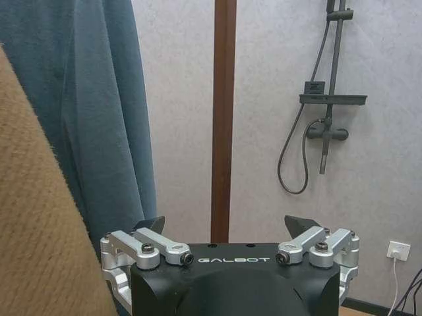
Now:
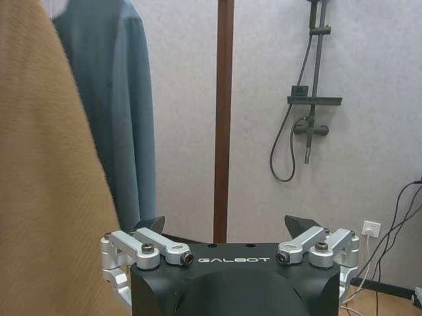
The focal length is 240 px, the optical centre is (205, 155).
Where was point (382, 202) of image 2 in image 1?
[413, 219]
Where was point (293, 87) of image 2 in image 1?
[306, 83]
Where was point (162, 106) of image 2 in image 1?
[154, 106]
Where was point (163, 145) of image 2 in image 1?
[156, 151]
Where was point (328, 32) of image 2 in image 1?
[350, 17]
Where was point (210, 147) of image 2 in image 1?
[209, 153]
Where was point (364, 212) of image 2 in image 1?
[391, 232]
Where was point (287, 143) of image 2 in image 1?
[299, 149]
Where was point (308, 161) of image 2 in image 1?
[324, 171]
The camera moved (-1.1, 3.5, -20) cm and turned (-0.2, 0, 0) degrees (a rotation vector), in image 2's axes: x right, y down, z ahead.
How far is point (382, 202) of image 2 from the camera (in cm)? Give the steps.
Same point in image 1: (413, 219)
Lens distortion: small
With the camera's turn undone = (413, 219) rotated by (0.2, 0, 0) degrees = (413, 218)
Parallax in x = 413 - 382 = 31 px
Pixels from centre = 413 - 205 = 208 px
Depth = (focal length * move right - pixels from centre * move ahead) / parallax = (240 * (-1.1) - 208 * (-20)) / 31 = (-264 - (-4160)) / 31 = 3896 / 31 = 125.7 cm
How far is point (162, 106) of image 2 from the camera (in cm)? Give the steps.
Same point in image 1: (154, 106)
Lens distortion: small
With the camera's turn undone = (154, 106) rotated by (0.2, 0, 0) degrees = (154, 105)
Parallax in x = 154 - 162 = -8 px, too small to triangulate
Depth ~ 161.6 cm
